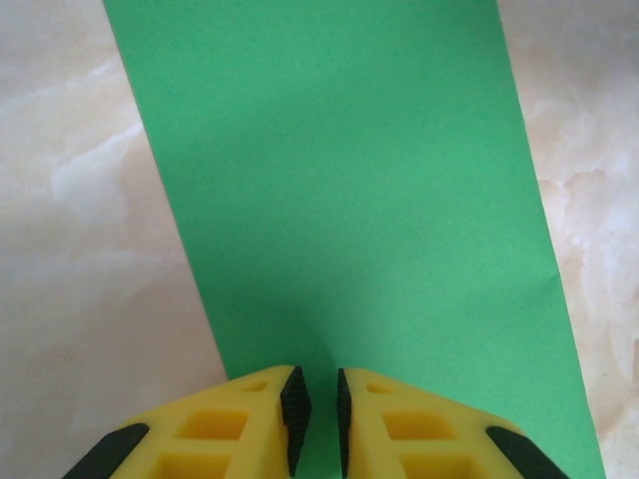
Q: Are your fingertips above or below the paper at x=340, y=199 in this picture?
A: Below
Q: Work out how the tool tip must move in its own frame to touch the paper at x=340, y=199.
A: Right 0.006m / up 0.040m / forward 0.020m
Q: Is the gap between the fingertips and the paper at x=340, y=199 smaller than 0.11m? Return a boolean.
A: True
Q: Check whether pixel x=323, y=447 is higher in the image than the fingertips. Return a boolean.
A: False
